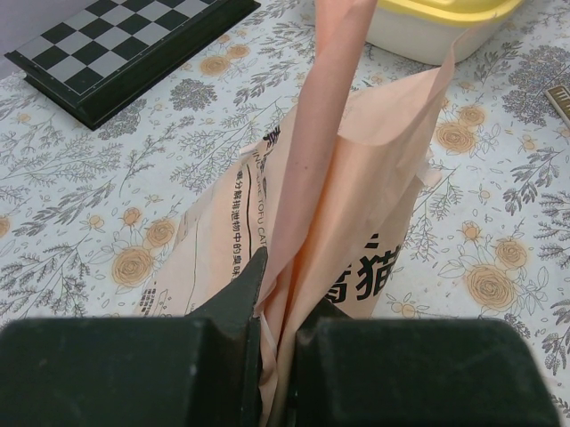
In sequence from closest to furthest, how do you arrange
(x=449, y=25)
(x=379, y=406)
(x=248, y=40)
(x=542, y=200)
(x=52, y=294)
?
(x=379, y=406) → (x=52, y=294) → (x=542, y=200) → (x=449, y=25) → (x=248, y=40)

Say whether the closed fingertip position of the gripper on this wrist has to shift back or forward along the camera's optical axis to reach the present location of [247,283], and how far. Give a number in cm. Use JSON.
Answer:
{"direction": "back", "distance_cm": 4.5}

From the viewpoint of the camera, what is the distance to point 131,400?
1.15 inches

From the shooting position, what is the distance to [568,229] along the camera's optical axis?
32.7 cm

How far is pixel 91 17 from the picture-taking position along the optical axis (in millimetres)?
470

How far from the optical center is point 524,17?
19.10 inches

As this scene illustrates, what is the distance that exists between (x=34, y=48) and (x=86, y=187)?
22.1cm

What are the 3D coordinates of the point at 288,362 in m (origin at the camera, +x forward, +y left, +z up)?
(0.079, -0.002, -0.033)

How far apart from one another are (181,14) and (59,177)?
26.5cm

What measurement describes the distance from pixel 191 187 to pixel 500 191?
320 millimetres

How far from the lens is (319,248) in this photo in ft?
0.256

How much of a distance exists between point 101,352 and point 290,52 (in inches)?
19.63

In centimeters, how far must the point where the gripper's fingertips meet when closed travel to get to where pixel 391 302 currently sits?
19.2

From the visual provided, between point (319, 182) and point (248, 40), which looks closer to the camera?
point (319, 182)

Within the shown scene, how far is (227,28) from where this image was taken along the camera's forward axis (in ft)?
1.656

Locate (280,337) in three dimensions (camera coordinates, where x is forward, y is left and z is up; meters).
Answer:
(0.082, 0.000, -0.028)

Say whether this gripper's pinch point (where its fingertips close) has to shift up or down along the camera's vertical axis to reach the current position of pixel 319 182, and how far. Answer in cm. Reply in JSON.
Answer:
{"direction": "up", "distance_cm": 2.5}

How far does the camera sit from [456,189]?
0.354 m

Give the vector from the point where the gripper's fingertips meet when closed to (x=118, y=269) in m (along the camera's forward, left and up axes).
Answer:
(0.180, 0.150, -0.032)

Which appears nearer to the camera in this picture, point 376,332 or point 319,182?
point 376,332

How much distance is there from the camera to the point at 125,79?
0.419m

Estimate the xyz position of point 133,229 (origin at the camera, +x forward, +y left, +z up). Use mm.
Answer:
(350, 146, -12)

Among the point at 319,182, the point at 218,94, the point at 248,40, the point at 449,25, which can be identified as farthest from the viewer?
the point at 248,40

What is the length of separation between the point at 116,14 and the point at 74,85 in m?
0.140

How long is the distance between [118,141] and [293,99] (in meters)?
0.215

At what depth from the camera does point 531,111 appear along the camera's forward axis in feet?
1.315

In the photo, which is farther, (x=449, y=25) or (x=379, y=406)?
(x=449, y=25)
